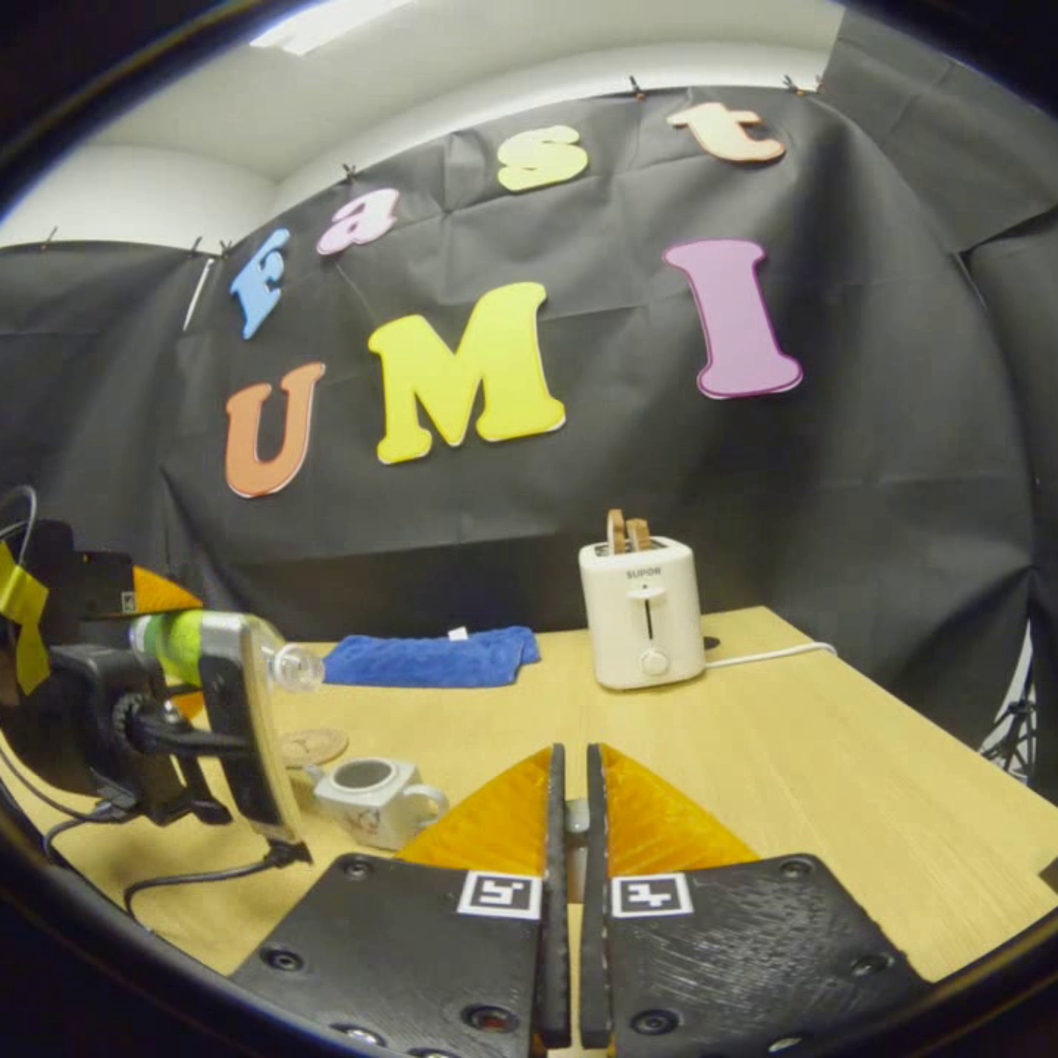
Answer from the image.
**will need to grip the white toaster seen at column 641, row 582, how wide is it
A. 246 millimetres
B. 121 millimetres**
B. 121 millimetres

